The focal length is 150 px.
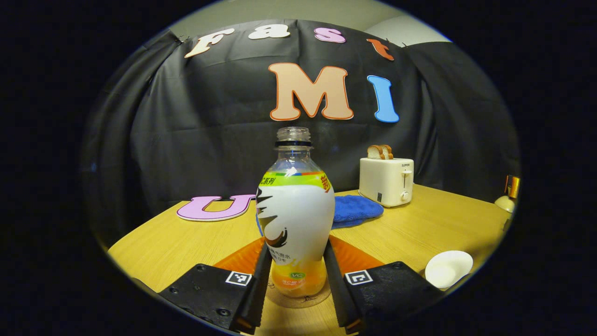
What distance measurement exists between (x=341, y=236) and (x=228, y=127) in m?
0.59

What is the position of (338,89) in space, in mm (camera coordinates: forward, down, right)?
(588, -429, 191)

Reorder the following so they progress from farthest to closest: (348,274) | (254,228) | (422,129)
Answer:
1. (422,129)
2. (254,228)
3. (348,274)

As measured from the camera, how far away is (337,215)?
1.054 feet

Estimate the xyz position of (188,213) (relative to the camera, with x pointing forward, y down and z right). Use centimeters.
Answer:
(38.6, 16.7, -36.9)

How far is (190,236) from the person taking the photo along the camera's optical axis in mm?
268

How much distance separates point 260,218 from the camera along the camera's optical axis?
3.95 inches

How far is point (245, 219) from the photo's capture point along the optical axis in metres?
0.41

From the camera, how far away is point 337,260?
87 millimetres

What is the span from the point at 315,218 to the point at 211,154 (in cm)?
60.4

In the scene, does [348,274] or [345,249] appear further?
[345,249]

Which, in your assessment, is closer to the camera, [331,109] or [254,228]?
[254,228]

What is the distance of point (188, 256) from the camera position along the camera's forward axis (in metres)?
0.19

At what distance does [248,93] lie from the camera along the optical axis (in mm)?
541

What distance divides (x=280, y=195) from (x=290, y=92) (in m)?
0.61

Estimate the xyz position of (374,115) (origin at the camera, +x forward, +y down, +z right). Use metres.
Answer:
(0.627, -0.310, 0.381)

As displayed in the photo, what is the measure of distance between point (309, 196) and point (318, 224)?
2.4 cm

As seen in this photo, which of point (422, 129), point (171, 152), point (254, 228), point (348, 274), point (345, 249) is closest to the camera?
point (348, 274)

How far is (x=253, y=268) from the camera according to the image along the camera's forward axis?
0.08 m

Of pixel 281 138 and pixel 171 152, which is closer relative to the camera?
pixel 281 138

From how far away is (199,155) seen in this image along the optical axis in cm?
53.6

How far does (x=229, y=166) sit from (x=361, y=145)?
1.938ft

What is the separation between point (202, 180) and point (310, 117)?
0.56 m
